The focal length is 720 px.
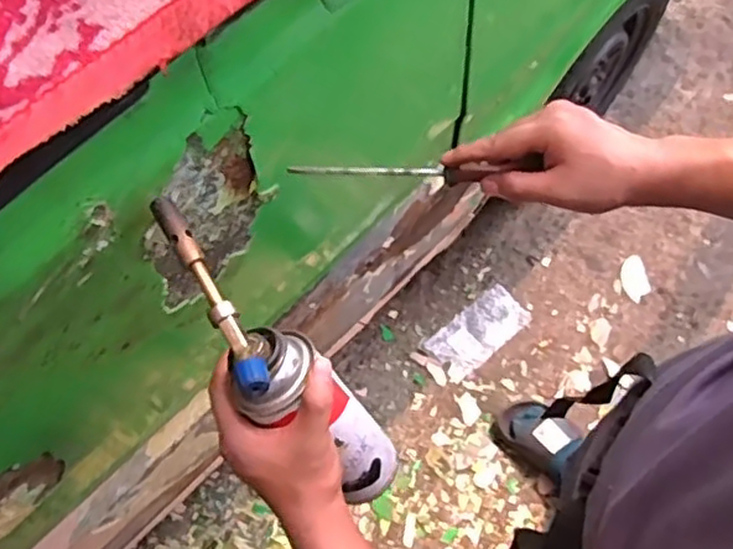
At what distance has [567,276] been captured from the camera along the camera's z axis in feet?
4.824

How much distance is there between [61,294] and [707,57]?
1583 mm

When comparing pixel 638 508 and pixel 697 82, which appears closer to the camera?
pixel 638 508

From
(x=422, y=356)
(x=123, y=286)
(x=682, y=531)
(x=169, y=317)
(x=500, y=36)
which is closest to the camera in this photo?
(x=682, y=531)

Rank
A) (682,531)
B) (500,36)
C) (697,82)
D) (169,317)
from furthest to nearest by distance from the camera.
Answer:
1. (500,36)
2. (697,82)
3. (169,317)
4. (682,531)

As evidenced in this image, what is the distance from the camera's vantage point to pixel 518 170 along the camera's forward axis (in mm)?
524

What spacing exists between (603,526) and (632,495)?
0.113 ft

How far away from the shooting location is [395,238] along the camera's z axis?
3.102ft

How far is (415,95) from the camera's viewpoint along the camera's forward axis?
139.8 centimetres

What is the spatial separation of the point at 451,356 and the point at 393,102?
1.680ft

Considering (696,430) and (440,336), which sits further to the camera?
(440,336)

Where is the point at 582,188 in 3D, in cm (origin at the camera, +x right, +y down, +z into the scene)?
(14.8, -5.9, 49.6)

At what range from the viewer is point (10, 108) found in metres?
0.374

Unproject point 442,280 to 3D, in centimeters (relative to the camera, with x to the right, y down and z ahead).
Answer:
(15.5, 1.1, 147.1)

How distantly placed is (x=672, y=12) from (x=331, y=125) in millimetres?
873

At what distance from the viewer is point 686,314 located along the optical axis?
4.659ft

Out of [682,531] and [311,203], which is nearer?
[682,531]

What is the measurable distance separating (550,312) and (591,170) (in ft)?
3.248

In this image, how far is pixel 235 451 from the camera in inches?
19.04

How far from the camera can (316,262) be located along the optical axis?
4.774ft

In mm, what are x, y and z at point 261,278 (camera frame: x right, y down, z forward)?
(-208, 9, 1437)

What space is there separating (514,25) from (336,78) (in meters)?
0.628

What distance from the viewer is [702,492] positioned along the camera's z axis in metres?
0.335
